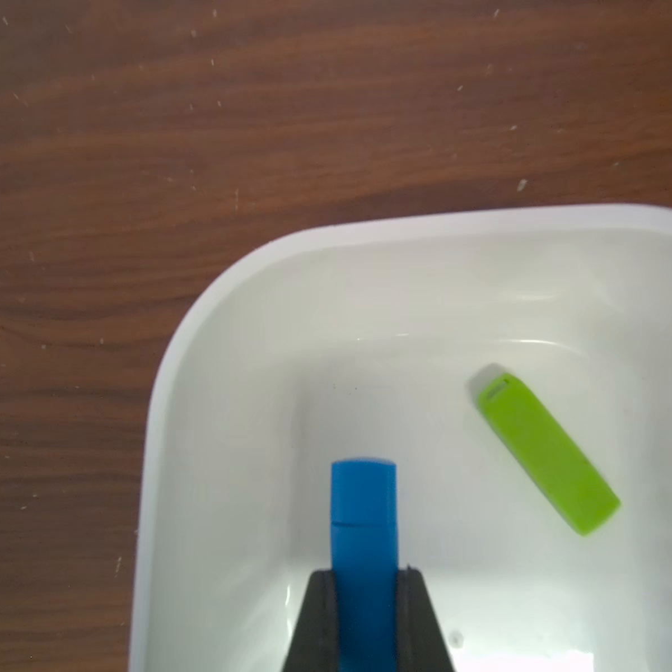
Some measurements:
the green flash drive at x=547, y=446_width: 0.8 in.
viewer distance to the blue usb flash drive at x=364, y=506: 3.6 in.
